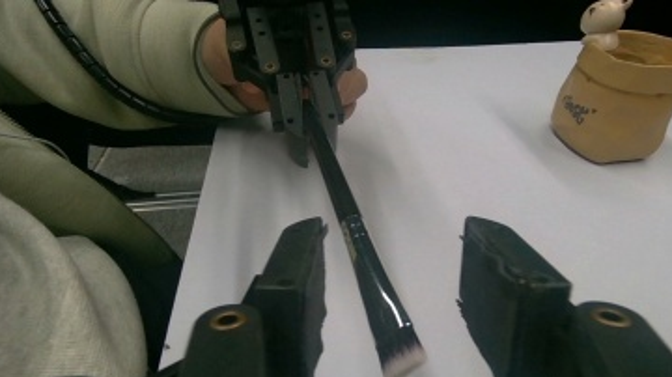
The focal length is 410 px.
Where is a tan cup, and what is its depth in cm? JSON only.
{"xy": [626, 86], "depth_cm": 27.3}
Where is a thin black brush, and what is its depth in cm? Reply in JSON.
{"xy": [400, 355], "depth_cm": 8.5}
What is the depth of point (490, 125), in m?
0.36
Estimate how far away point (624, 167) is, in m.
0.31
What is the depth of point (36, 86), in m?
0.34
